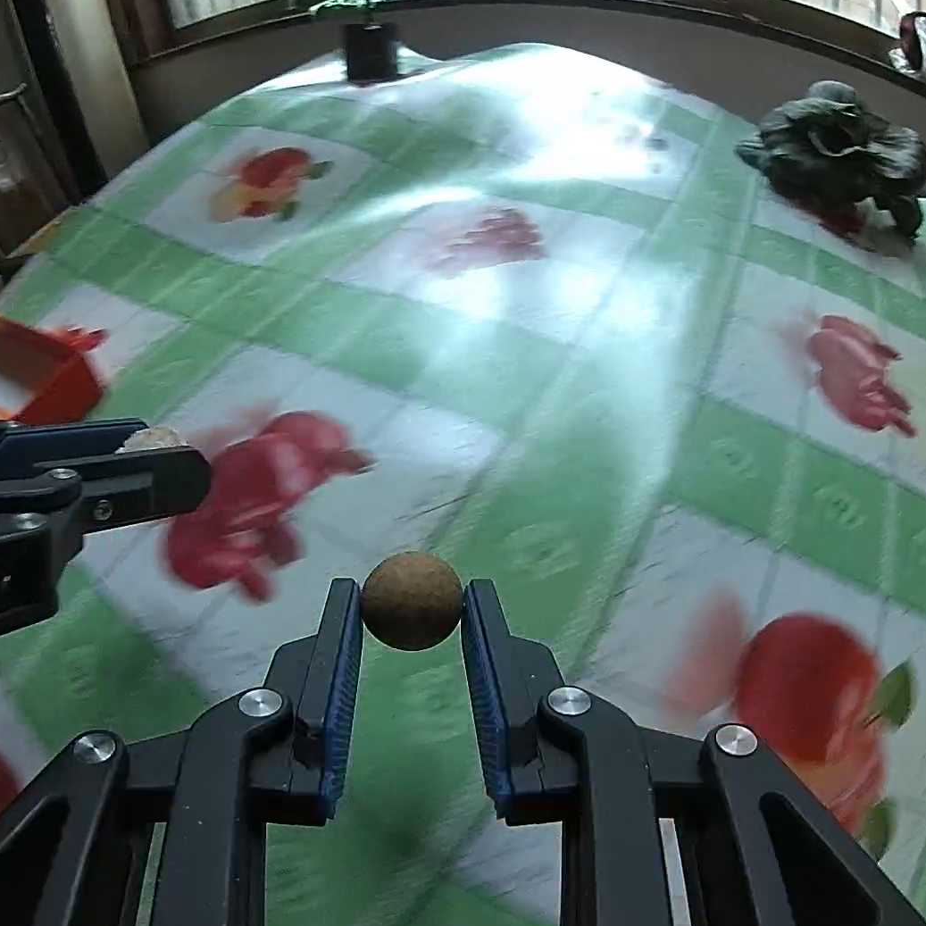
Input: For a 51 mm opening, is the small brown round fruit at (413, 591) narrow enough? True or false?
Output: true
Input: I want the one farther from the camera, the small dark pot at (369, 44) or the small brown round fruit at (413, 591).
Output: the small dark pot
